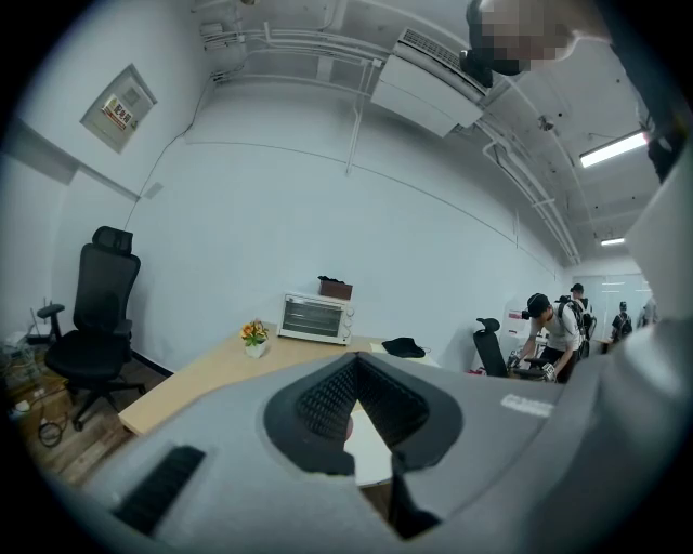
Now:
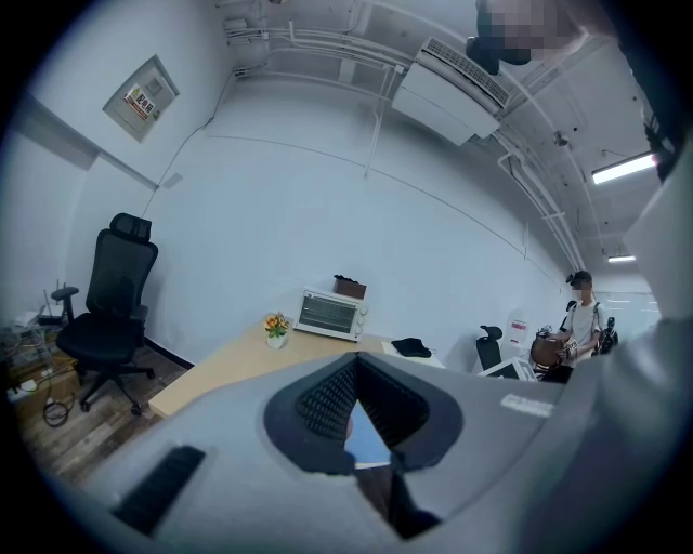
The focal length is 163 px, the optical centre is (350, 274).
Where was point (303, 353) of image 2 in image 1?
[286, 360]
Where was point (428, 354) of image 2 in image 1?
[421, 353]
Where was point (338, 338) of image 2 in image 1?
[324, 342]
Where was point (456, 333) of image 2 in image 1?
[452, 328]
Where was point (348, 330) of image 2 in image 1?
[335, 333]
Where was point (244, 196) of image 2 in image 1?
[223, 201]
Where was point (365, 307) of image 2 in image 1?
[351, 308]
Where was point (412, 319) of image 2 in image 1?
[403, 318]
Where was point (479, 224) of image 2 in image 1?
[467, 215]
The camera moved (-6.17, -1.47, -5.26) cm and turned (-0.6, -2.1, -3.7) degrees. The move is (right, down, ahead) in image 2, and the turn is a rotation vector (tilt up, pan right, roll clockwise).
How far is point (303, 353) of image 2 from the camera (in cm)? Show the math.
In image 1: (286, 360)
Lens distortion: too large to triangulate
Depth ≈ 66.9 cm
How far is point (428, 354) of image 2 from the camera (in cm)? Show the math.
In image 1: (421, 353)
Lens distortion: too large to triangulate
Depth ≈ 79.2 cm
